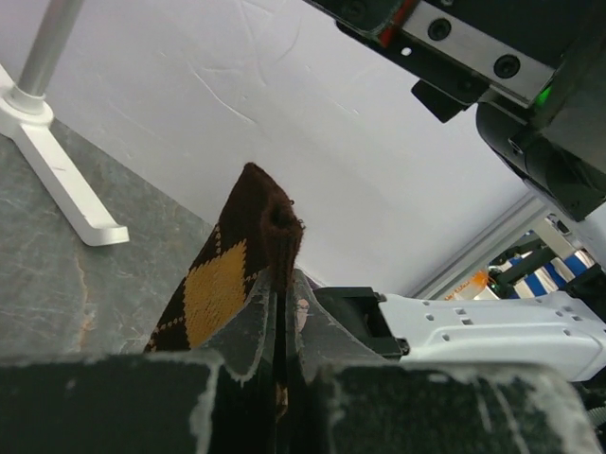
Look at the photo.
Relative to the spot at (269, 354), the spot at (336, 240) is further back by 55 centimetres.
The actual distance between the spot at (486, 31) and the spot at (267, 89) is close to 42 centimetres.
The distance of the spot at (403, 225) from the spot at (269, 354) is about 57 centimetres.
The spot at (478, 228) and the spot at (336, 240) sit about 22 centimetres from each other.
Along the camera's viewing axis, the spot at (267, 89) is 52 centimetres out.
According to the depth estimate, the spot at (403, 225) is 62 centimetres from the camera.
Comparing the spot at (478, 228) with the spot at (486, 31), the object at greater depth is the spot at (478, 228).
